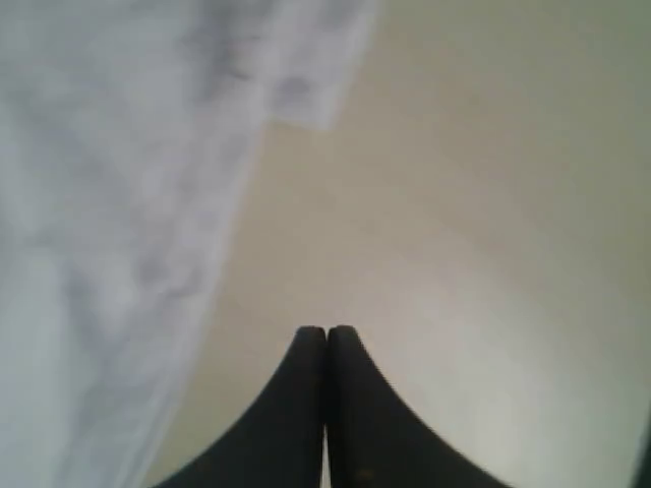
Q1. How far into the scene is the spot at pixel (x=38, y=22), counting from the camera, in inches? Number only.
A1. 6.7

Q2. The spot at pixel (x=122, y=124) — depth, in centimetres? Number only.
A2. 18.3

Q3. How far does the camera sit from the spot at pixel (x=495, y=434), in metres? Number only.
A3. 0.282

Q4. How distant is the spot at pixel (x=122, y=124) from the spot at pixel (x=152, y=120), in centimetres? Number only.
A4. 1.0

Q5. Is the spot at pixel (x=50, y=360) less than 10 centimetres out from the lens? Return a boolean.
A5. False

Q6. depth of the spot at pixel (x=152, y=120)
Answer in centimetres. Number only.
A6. 18.8

